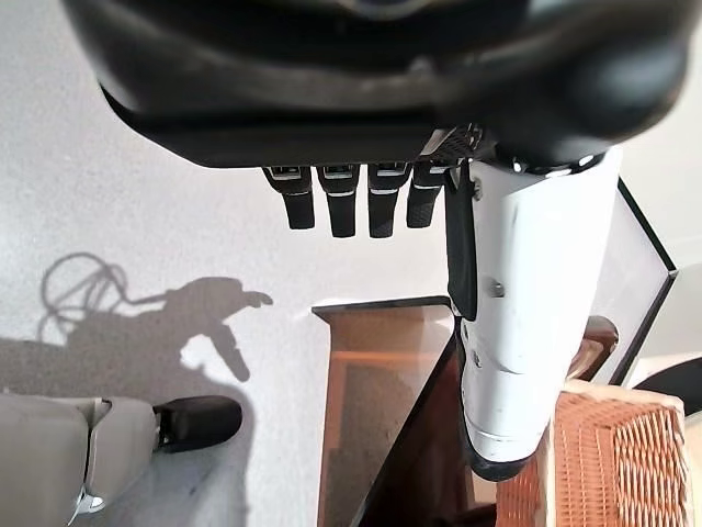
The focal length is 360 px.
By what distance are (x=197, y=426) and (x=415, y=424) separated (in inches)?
11.31

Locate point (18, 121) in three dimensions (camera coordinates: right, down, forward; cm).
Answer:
(-48.4, -19.4, 49.7)

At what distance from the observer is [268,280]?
0.610 m

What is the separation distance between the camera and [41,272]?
0.459 meters

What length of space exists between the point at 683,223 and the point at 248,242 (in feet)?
5.672

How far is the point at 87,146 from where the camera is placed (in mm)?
532

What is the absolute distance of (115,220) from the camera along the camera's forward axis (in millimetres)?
521

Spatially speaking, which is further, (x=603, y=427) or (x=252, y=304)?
(x=252, y=304)

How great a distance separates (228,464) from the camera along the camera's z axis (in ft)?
1.623

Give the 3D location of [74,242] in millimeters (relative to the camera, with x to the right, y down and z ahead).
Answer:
(-394, -22, 487)

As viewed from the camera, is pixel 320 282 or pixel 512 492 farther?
pixel 320 282

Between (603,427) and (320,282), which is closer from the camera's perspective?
(603,427)

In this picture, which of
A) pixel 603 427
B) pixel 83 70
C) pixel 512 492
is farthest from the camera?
pixel 83 70

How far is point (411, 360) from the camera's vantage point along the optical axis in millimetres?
705

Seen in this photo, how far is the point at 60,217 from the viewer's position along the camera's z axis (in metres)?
0.488

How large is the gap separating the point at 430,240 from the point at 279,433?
51.7 centimetres

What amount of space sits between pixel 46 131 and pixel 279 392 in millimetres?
517

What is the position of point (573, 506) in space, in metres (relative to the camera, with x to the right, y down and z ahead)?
(0.223, 0.261, 0.368)

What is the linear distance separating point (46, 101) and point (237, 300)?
0.406 meters

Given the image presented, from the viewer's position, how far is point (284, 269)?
63.2 centimetres

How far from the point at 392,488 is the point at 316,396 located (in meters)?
0.233

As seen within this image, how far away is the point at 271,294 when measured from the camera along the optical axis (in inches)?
23.86

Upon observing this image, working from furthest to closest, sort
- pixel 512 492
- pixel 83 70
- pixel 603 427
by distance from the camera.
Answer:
pixel 83 70 > pixel 603 427 > pixel 512 492
